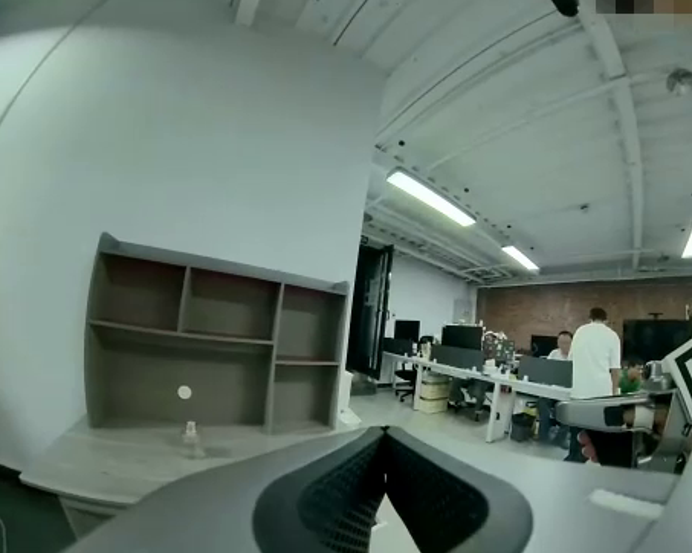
<question>Between the spot at pixel (417, 352) and the spot at pixel (481, 375), which is at greater depth?</question>
<answer>The spot at pixel (417, 352)</answer>
<question>Which is more close to camera, the spot at pixel (544, 329) or the spot at pixel (188, 445)?</question>
<answer>The spot at pixel (188, 445)</answer>
<question>How far is it from the spot at pixel (481, 375) over to the spot at pixel (347, 266)? No need to be exact.</question>
<answer>Approximately 2.1 meters</answer>
<question>Estimate how far from the lens the spot at pixel (347, 266) is. No need to be exact.</question>
<answer>Approximately 1.1 meters</answer>
<question>What's nearer the camera in this picture, the spot at pixel (399, 313) or the spot at pixel (375, 352)?</question>
<answer>The spot at pixel (375, 352)</answer>
